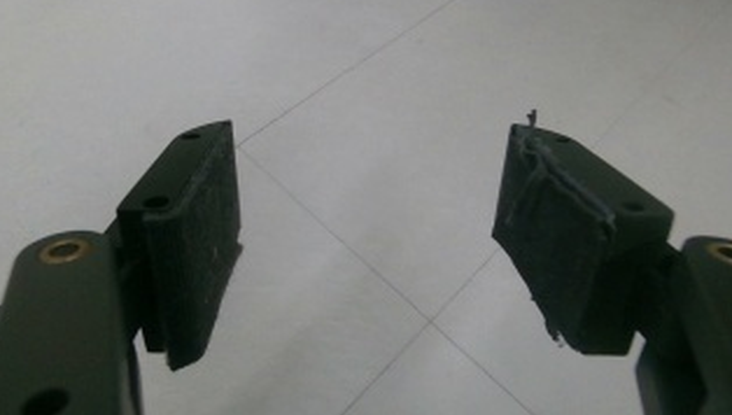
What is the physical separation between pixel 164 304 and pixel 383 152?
0.12 m

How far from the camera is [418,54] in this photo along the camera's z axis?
214mm

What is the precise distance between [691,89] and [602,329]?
18.6 cm

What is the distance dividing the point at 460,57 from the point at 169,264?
0.17 metres

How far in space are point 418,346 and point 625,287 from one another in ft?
0.27

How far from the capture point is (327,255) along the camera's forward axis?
16.1 centimetres

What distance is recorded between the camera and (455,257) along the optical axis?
0.17 m

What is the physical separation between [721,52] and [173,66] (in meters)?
0.24

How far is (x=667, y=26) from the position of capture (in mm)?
240

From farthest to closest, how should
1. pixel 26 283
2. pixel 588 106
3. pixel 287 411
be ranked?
1. pixel 588 106
2. pixel 287 411
3. pixel 26 283

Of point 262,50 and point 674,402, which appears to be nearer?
point 674,402

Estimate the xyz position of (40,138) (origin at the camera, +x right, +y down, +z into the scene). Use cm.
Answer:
(-11.7, -2.5, 17.3)

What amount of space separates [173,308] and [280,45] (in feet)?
0.52

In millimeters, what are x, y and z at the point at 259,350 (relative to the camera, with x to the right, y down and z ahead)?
(-30, 41, 142)

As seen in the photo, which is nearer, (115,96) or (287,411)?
(287,411)

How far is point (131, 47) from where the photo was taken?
20.1 cm

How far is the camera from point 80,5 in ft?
0.70

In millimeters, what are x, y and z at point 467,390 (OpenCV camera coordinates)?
(28, 51, 144)

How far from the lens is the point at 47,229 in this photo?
15.4 cm

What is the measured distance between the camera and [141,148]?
0.17 metres

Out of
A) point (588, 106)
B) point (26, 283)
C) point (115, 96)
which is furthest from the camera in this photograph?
point (588, 106)

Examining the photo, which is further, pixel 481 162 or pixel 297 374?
pixel 481 162

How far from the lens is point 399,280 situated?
15.9cm
